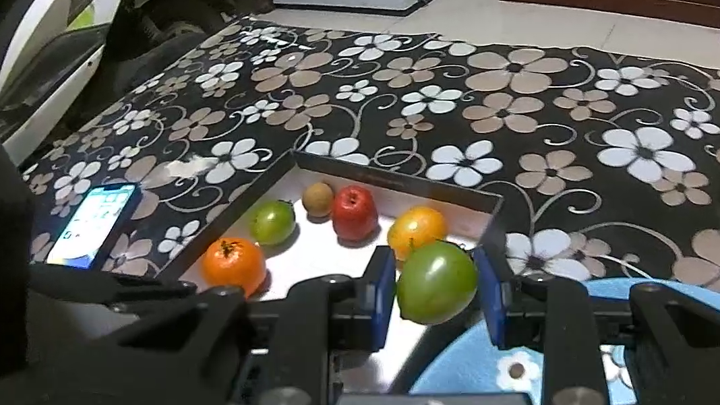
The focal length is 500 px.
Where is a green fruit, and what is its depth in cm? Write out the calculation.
Pixel: (273, 224)
Opposite edges: (269, 201), (275, 245)
Apparent size = √((275 − 269)² + (245 − 201)²) = 44 px
Actual size ≈ 3.1 cm
Distance = focal length × actual size ÷ apparent size = 500 × 3.1 ÷ 44 = 35.2 cm
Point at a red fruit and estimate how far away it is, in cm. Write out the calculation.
Pixel: (355, 220)
Opposite edges: (345, 187), (362, 240)
Apparent size = √((362 − 345)² + (240 − 187)²) = 56 px
Actual size ≈ 3.7 cm
Distance = focal length × actual size ÷ apparent size = 500 × 3.7 ÷ 56 = 33.0 cm
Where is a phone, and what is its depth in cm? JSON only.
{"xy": [89, 236], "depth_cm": 36.4}
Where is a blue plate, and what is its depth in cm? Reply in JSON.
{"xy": [471, 366], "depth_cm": 22.2}
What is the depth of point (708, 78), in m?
0.442
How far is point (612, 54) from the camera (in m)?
0.510
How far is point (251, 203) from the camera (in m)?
0.342
